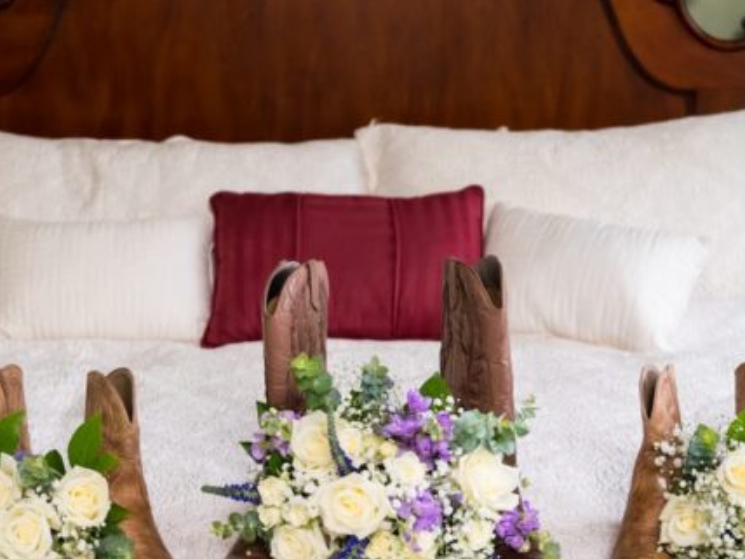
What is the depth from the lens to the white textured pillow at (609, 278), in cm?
235.2
